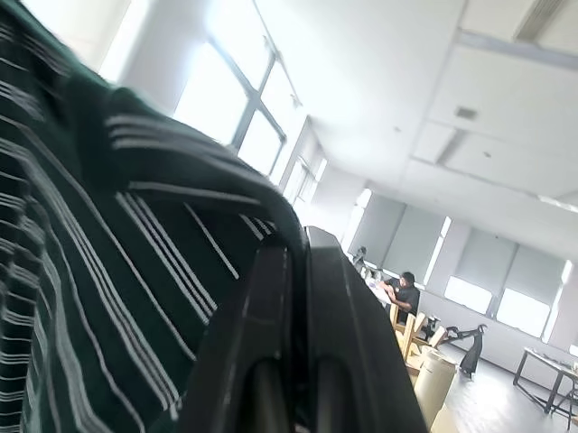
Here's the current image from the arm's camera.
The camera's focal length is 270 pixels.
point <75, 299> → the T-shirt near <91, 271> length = 0.7 inches
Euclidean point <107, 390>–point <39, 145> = 5.0 inches
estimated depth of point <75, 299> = 5.3 inches
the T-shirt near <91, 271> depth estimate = 5.1 inches
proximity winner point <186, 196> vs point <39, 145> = point <186, 196>
